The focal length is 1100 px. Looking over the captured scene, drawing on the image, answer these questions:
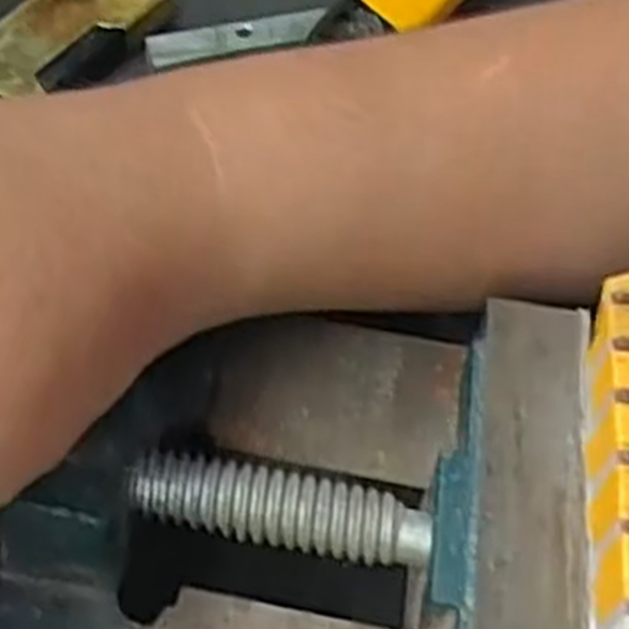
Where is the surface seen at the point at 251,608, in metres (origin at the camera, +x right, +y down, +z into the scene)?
(-0.012, 0.054, 0.209)

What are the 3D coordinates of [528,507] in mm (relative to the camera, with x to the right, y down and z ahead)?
(39, 35, 203)

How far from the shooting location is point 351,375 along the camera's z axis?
0.786ft

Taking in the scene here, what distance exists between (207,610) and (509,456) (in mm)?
63

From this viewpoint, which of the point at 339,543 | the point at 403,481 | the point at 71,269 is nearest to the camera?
the point at 71,269

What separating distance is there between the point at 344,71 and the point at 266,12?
0.458 ft

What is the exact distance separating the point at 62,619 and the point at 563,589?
0.090 meters

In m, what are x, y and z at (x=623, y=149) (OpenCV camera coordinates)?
(0.066, -0.035, 0.235)

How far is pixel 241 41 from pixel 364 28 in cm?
4.0

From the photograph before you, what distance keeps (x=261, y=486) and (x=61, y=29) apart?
18.5 centimetres

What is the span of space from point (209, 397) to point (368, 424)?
0.034 meters

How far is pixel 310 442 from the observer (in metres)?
0.230

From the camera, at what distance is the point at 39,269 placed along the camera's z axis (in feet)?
0.549

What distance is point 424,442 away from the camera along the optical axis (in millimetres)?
232

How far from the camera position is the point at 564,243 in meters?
0.240

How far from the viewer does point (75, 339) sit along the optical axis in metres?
0.171

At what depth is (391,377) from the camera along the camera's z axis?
0.241 m

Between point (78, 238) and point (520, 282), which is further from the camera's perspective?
point (520, 282)

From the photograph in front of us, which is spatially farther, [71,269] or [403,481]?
[403,481]

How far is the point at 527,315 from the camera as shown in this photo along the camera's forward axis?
9.02 inches

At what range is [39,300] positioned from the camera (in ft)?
0.544

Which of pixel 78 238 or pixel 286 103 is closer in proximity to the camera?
pixel 78 238

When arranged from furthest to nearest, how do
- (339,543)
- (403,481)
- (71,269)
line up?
(403,481) > (339,543) > (71,269)
